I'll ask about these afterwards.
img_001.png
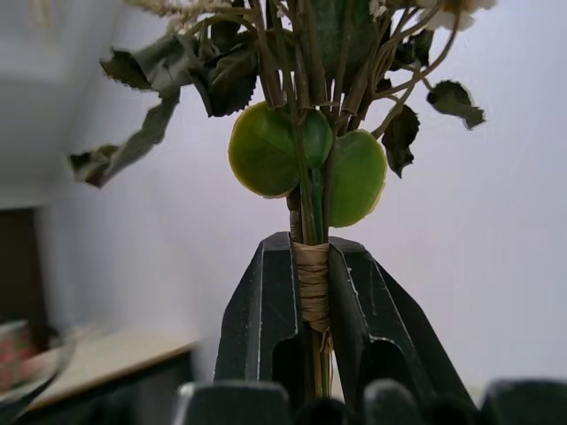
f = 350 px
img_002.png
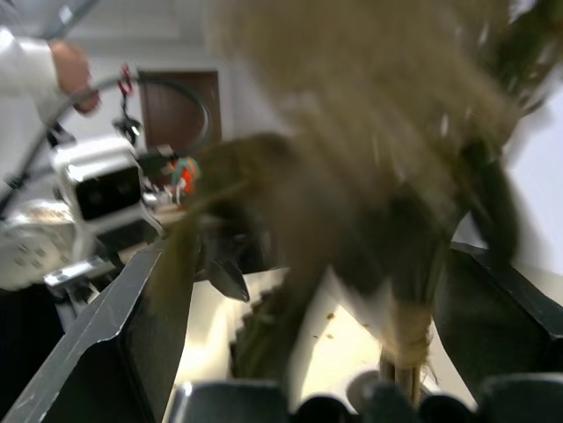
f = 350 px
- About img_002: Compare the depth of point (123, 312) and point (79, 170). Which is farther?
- Point (79, 170).
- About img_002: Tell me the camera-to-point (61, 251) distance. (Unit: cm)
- Approximately 28.8 centimeters.
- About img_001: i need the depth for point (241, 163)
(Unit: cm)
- Approximately 9.7 centimeters.
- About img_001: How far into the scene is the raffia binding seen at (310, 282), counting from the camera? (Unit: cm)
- Approximately 8.6 centimeters.
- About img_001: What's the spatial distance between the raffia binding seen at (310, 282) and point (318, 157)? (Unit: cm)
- Approximately 3.3 centimeters.
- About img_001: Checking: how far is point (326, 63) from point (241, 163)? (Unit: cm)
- Approximately 3.5 centimeters.
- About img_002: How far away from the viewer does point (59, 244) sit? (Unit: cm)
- Approximately 28.7 centimeters.
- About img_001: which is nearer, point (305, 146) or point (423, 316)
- Point (423, 316).
